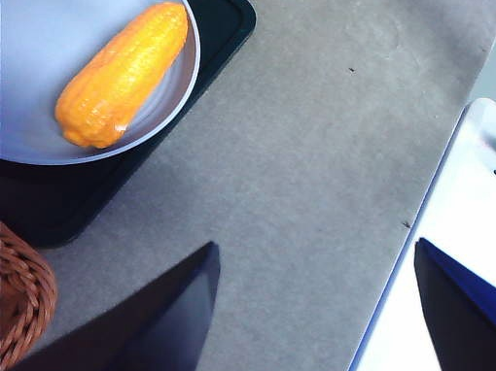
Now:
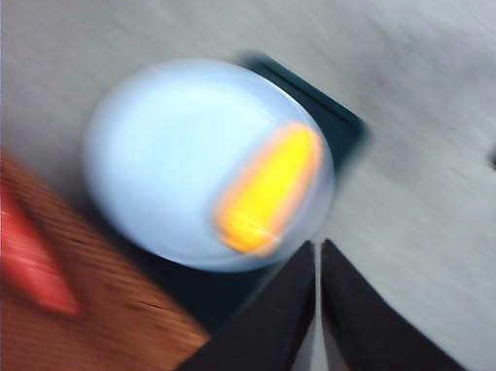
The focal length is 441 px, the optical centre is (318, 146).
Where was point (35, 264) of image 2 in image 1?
out of view
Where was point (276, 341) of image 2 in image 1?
on the gripper
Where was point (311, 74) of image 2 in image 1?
out of view
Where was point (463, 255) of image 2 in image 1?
[347, 154]
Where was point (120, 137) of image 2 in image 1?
out of view
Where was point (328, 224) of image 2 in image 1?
[203, 117]
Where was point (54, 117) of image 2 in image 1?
out of view
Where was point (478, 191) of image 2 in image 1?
[370, 91]
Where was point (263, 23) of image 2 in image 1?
out of view
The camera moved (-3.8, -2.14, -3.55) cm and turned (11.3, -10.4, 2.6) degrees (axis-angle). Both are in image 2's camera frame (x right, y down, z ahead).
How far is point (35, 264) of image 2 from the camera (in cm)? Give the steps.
Same point in image 1: out of view, so can't triangulate
Estimated depth ≈ 32.8 cm
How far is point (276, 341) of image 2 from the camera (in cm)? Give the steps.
Same point in image 1: it moves with the camera, so can't triangulate
Estimated depth ≈ 7.4 cm
